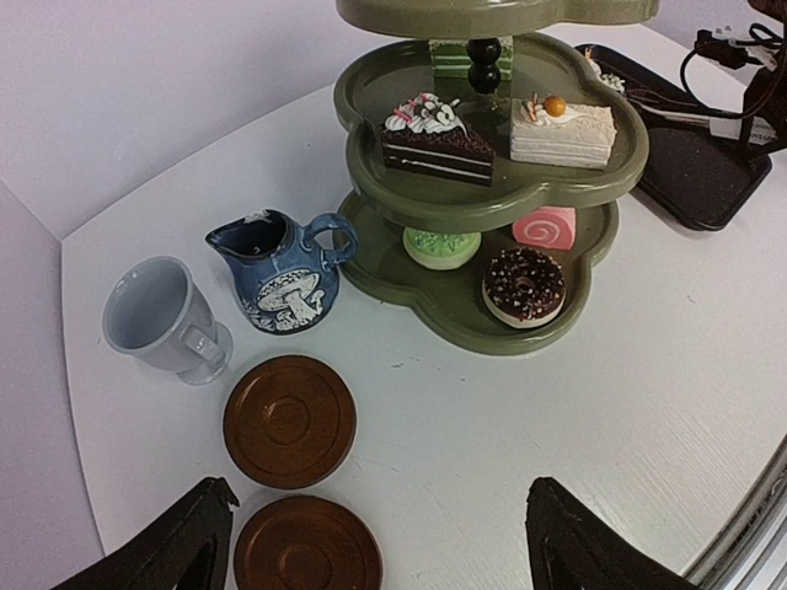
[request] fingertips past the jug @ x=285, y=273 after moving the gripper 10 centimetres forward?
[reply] No
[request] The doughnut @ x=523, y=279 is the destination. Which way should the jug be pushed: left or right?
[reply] right
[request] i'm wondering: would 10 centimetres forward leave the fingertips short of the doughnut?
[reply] Yes
